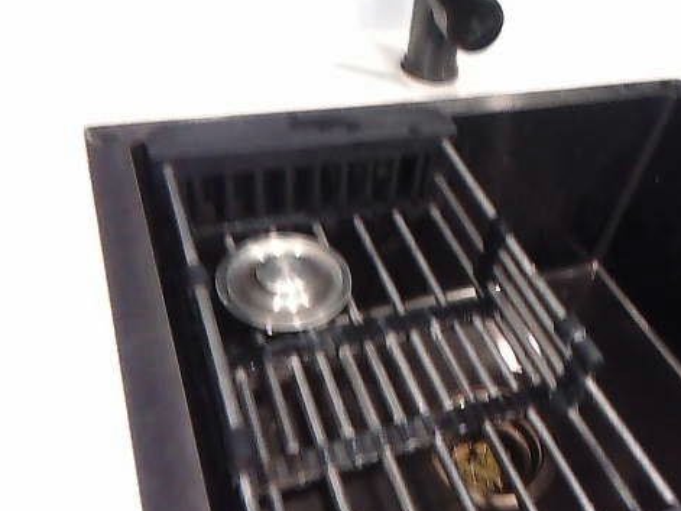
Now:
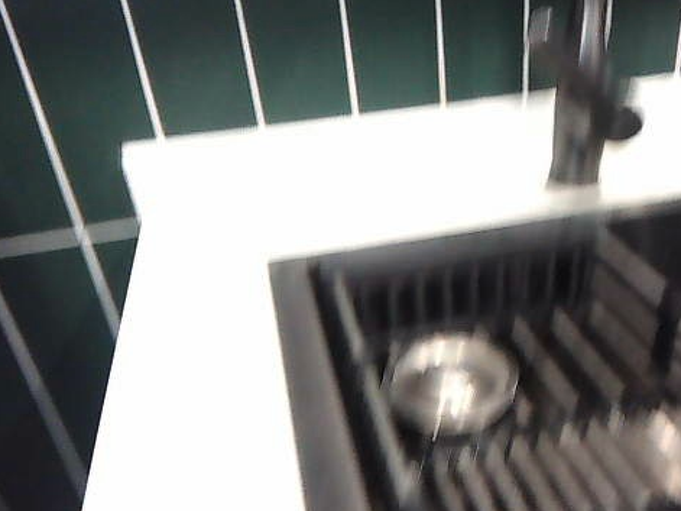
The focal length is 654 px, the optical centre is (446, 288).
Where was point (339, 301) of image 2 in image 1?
[169, 200]
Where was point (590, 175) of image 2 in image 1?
[444, 70]
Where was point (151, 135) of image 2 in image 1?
out of view
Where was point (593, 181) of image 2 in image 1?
[447, 76]
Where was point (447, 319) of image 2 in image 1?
[288, 212]
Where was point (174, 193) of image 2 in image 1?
out of view
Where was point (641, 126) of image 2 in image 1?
[497, 34]
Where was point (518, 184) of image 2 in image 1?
[370, 67]
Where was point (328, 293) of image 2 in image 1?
[157, 186]
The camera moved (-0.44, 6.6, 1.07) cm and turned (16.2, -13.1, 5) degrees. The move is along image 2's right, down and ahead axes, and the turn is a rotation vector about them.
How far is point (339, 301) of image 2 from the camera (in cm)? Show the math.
In image 1: (169, 200)
Lens distortion: small
Without the rotation = (169, 200) rotated by (-16.2, 13.1, -5) degrees = (334, 403)
Parallax in y = 403 − 301 = 102 px
Pixels from centre = 403 − 288 = 115 px
Depth = (focal length × move down − pixels from centre × move ahead) / parallax = (654 × 6.6 − 115 × 1.07) / 102 = (4316.4 − 123.05) / 102 = 4193.35 / 102 = 41.1 cm
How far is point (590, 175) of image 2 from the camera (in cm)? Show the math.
In image 1: (444, 70)
Lens distortion: small
Without the rotation = (444, 70) rotated by (-16.2, 13.1, -5) degrees = (582, 255)
Parallax in y = 255 − 175 = 80 px
Pixels from centre = 255 − 288 = -33 px
Depth = (focal length × move down − pixels from centre × move ahead) / parallax = (654 × 6.6 − (-33) × 1.07) / 80 = (4316.4 − (-35.31)) / 80 = 4351.71 / 80 = 54.4 cm
